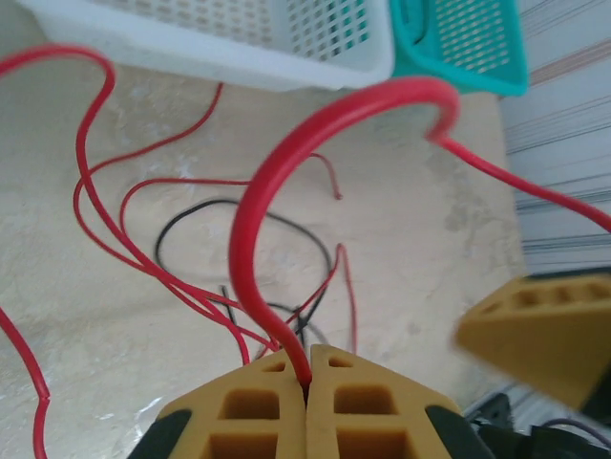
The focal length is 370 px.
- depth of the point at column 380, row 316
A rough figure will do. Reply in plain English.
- The depth of the point at column 380, row 316 is 41 cm.
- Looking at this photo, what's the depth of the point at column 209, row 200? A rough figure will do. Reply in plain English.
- The distance between the lens and the point at column 209, row 200 is 30 cm.
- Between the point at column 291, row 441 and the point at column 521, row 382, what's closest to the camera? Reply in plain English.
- Depth-wise, of the point at column 291, row 441 and the point at column 521, row 382, the nearer is the point at column 291, row 441.
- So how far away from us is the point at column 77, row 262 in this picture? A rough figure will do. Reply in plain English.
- The distance between the lens and the point at column 77, row 262 is 24 cm.
